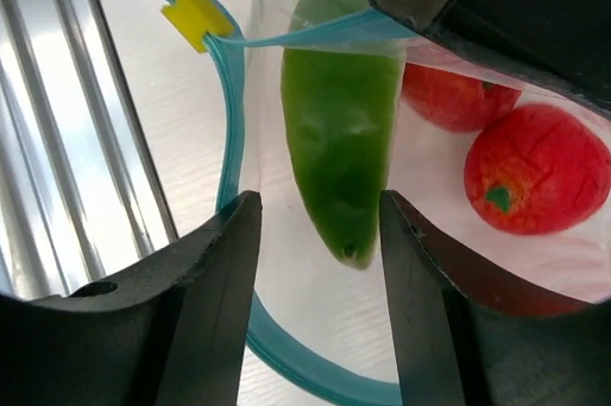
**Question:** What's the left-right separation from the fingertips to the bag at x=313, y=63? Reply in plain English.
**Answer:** Just about 2 mm left.

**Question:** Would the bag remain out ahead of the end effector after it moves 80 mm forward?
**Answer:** No

